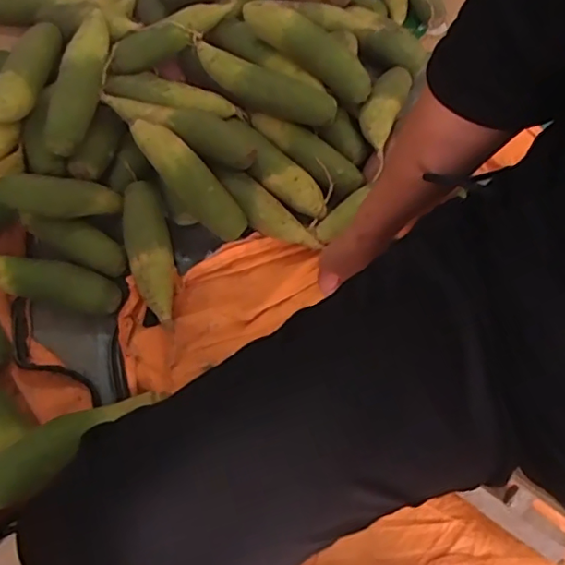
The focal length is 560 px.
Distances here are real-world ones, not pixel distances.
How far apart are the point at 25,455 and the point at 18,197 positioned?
1.072ft

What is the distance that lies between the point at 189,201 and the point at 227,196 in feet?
0.169

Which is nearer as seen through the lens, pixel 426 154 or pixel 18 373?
pixel 426 154

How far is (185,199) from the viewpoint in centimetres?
73.2

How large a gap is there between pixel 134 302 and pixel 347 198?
0.331 metres

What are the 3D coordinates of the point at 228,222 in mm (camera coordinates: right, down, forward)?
(-75, -82, 760)

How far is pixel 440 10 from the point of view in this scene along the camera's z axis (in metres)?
0.932

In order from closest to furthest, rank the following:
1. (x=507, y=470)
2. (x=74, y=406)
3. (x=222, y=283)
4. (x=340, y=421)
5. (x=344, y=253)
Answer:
(x=340, y=421), (x=507, y=470), (x=344, y=253), (x=74, y=406), (x=222, y=283)

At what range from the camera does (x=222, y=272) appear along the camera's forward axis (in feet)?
2.587

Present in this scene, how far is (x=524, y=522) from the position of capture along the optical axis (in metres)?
0.641

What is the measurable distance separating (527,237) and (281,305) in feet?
1.420

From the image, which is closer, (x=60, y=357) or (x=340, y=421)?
(x=340, y=421)

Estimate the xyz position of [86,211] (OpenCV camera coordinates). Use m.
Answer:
(-0.274, -0.099, 0.764)

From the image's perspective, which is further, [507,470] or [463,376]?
[507,470]

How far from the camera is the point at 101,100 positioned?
787mm

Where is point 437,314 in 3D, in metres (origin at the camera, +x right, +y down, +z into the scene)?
(0.102, 0.021, 0.371)

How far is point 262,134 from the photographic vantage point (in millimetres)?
844

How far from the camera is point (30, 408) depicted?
2.339ft

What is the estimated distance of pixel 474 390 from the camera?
1.183 ft

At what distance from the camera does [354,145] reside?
835 mm

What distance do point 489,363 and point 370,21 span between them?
0.739 m

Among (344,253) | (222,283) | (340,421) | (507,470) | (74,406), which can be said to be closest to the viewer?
(340,421)

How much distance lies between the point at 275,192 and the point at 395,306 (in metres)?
0.457
